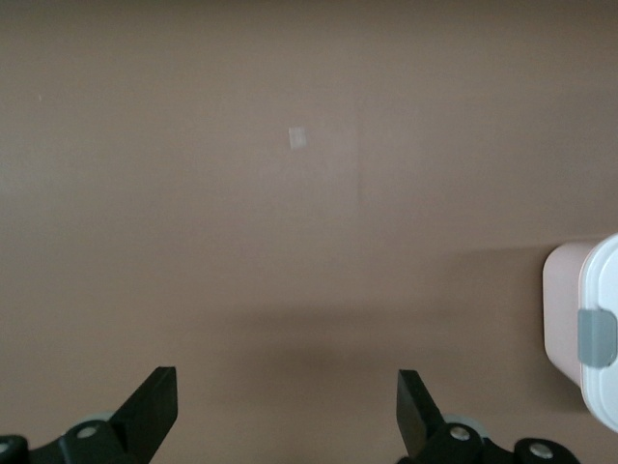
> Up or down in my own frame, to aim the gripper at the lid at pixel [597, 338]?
Down.
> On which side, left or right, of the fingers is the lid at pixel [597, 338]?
Right.
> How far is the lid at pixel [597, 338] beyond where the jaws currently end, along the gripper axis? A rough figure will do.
25cm.
